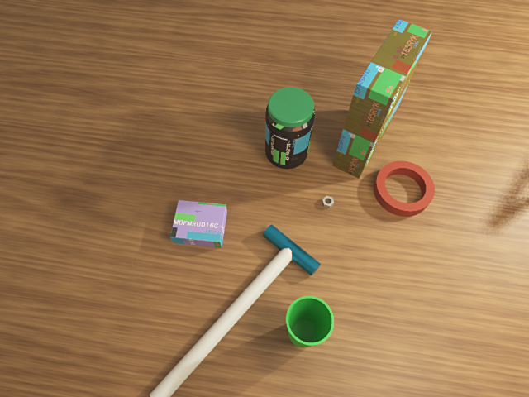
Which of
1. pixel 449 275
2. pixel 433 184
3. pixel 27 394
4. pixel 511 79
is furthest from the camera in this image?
pixel 511 79

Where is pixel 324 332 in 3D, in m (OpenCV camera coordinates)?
(0.087, 0.193, 0.577)

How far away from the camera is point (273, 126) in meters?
0.681

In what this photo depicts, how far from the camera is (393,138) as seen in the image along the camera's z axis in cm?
82.1

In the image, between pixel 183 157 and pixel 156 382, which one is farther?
pixel 183 157

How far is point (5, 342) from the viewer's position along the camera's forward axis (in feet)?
2.080

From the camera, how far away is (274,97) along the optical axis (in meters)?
0.680

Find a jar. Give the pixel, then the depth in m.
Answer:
[288,126], 0.667 m

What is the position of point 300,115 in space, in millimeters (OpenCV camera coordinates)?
(60, -138, 662)

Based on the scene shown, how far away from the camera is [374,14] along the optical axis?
99.5 centimetres

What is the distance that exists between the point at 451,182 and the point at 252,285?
0.438m

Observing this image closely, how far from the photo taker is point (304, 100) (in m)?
0.677

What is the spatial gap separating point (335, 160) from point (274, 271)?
0.252 meters

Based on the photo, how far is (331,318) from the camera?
21.62 inches

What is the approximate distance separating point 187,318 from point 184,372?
8.6cm

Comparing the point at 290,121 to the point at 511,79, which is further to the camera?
the point at 511,79

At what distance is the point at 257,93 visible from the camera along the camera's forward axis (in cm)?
87.4

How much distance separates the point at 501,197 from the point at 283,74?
1.686 feet
